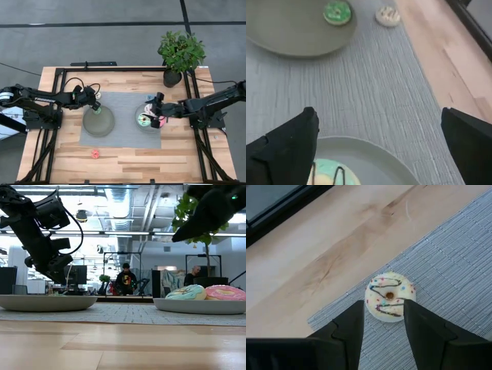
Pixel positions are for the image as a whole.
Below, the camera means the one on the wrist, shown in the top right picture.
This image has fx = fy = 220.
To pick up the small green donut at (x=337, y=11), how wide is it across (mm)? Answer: 49 mm
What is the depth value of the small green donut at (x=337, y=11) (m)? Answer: 0.387 m
